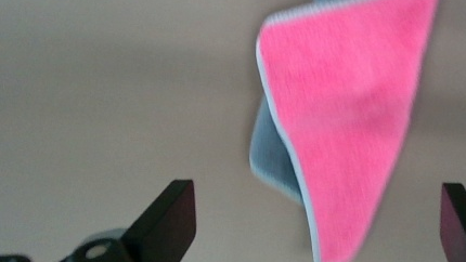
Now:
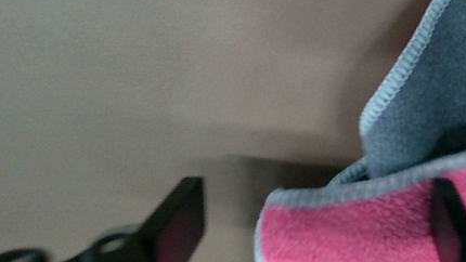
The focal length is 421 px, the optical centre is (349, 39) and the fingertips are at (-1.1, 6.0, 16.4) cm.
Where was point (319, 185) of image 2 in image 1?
[289, 9]
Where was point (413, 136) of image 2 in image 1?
out of view
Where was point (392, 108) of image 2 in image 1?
out of view
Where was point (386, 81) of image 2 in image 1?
out of view
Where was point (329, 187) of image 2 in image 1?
[294, 10]
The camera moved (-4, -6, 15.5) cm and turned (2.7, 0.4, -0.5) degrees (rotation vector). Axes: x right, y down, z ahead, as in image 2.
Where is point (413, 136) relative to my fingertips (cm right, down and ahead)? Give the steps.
In image 1: out of view, so can't triangulate
Estimated depth ≈ 16.1 cm
Right of the camera = (x - centre x) × depth / focal length = (413 - 349) × 16.1 / 421 = 2.4 cm
Down from the camera = (y - centre y) × depth / focal length = (136 - 39) × 16.1 / 421 = 3.7 cm
From the fingertips = (right, down, depth) - fingertips = (2.4, 3.7, 16.1) - (-1.1, 6.0, 16.4) = (3.5, -2.3, -0.3) cm
Between the fingers? no
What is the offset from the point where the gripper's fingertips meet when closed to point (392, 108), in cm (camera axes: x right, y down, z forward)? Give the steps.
In image 1: out of view, so can't triangulate
Estimated depth ≈ 15.8 cm
Right of the camera = (x - centre x) × depth / focal length = (392 - 349) × 15.8 / 421 = 1.6 cm
Down from the camera = (y - centre y) × depth / focal length = (108 - 39) × 15.8 / 421 = 2.6 cm
From the fingertips = (right, down, depth) - fingertips = (1.6, 2.6, 15.8) - (-1.1, 6.0, 16.4) = (2.7, -3.4, -0.6) cm
Between the fingers? no
